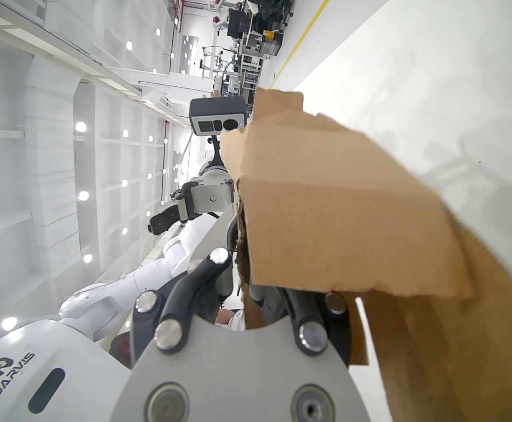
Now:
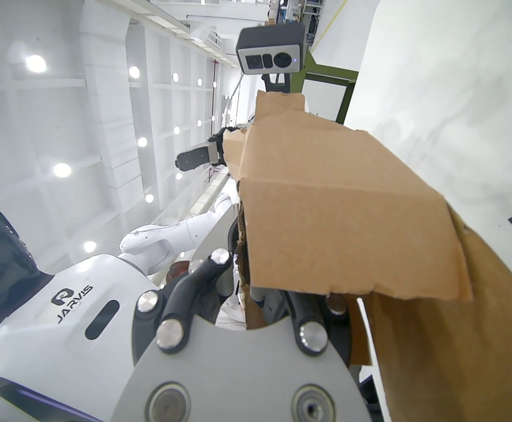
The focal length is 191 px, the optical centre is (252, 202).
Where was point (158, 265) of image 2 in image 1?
[104, 328]
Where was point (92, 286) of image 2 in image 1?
[33, 353]
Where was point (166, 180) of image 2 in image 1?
[109, 237]
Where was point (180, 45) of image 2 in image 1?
[131, 105]
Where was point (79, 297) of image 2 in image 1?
[20, 366]
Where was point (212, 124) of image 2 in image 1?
[163, 176]
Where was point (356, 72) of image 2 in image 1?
hidden
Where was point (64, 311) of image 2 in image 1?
[3, 381]
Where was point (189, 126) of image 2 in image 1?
[138, 178]
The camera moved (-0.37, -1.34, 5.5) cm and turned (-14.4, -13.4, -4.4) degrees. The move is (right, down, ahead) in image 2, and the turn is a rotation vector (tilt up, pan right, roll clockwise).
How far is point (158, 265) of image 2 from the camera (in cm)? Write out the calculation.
Same point in image 1: (104, 328)
Lens distortion: too large to triangulate
Depth by eye ≈ 53.3 cm
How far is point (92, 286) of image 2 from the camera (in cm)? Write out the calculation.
Same point in image 1: (33, 353)
Lens distortion: too large to triangulate
Depth by eye ≈ 32.5 cm
